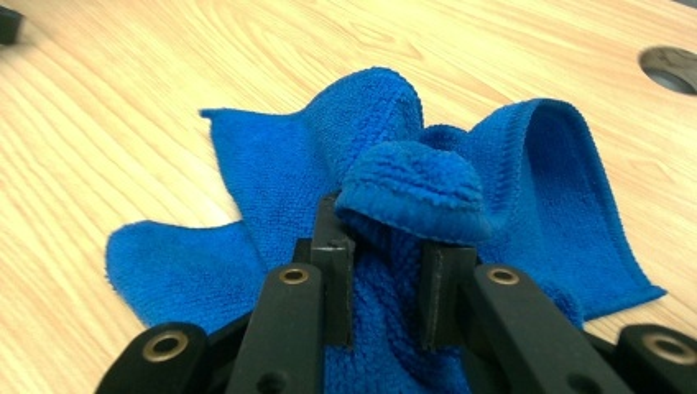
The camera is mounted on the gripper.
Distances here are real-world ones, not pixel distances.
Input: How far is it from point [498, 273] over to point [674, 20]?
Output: 12.6 in.
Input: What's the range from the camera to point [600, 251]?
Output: 6.1 in.
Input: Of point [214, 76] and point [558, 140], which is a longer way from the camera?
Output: Point [214, 76].
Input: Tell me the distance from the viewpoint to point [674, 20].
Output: 10.3 in.
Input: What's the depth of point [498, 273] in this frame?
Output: 2.8 in.
